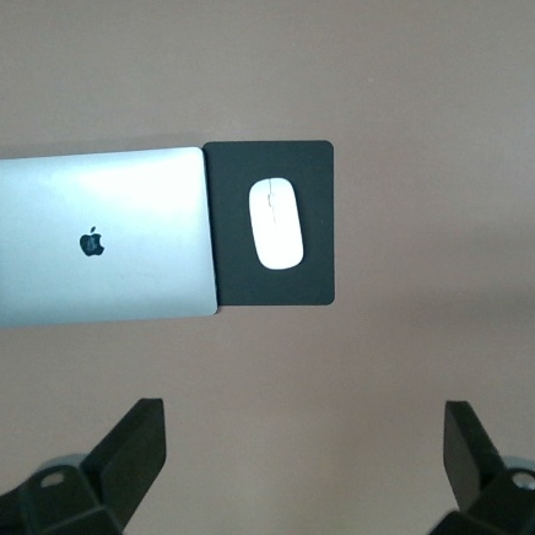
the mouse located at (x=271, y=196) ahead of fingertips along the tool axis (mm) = 428
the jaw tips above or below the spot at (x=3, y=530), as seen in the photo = above
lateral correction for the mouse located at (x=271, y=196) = left
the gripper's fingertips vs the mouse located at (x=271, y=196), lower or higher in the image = lower
